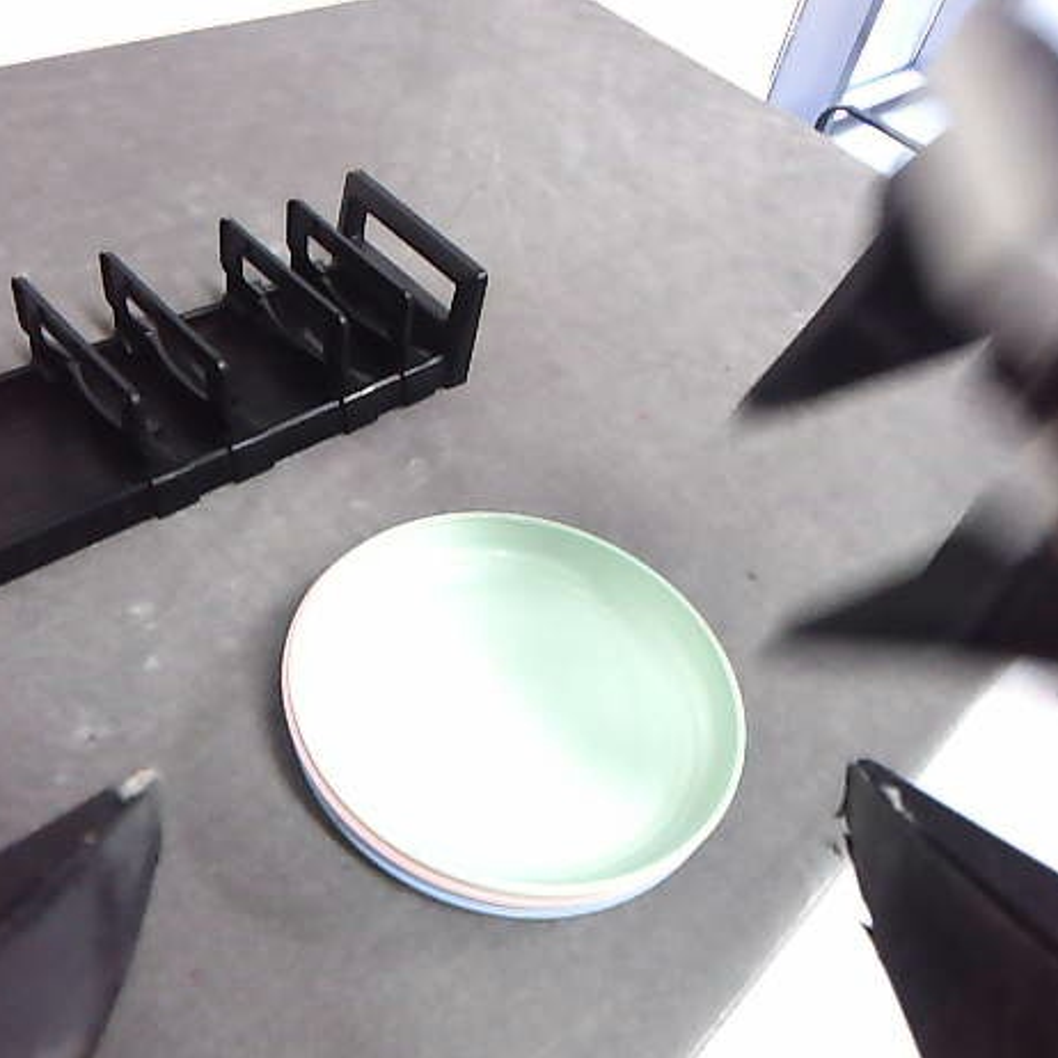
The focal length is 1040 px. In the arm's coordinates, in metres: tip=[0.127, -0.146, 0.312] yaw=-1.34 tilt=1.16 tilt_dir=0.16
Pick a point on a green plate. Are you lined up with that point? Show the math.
Green plate: pixel (516, 708)
Where the gripper would land, going straight down: below the picture
Gap right in the picture ≈ 0.051 m
Gap up in the picture ≈ 0.230 m
Picture right, in the arm's axes = (cos(yaw), sin(yaw)) = (cos(-1.34), sin(-1.34)) = (0.229, -0.973)
Picture up, in the arm's axes = (-sin(yaw), cos(yaw)) = (0.973, 0.229)
Move = gap right × picture right + gap up × picture up = 0.051 × (0.229, -0.973) + 0.230 × (0.973, 0.229) = (0.235, 0.003) m
New position = tip + move = (0.127, -0.146) + (0.235, 0.003) = (0.362, -0.143) m
Length of the move = √(0.235² + 0.003²) = 0.235 m
Lined up (within 0.02 m)? 0.235 ≥ 0.02, so no
